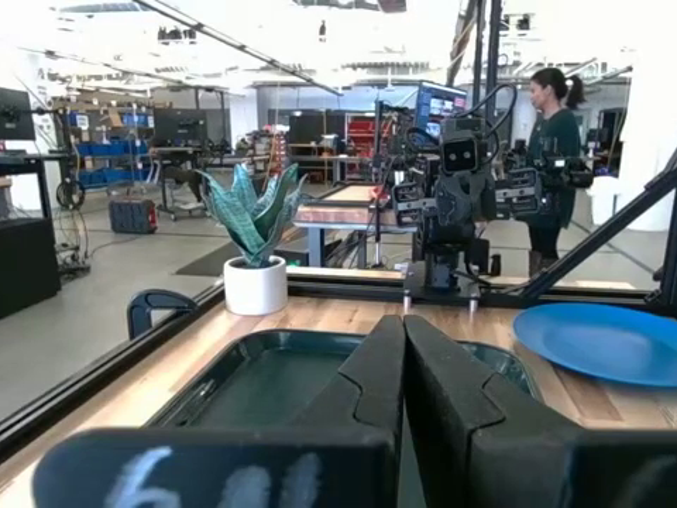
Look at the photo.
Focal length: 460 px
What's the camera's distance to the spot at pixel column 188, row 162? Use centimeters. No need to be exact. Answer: 552 centimeters.
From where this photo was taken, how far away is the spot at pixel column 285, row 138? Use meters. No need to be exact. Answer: 5.18 meters.
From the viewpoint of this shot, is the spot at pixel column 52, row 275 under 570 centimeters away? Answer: Yes.
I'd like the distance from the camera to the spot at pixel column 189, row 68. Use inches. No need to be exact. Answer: 205 inches.
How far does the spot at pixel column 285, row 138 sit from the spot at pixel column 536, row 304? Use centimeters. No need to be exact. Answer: 474 centimeters.
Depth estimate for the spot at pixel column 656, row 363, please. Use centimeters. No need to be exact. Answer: 53 centimeters.
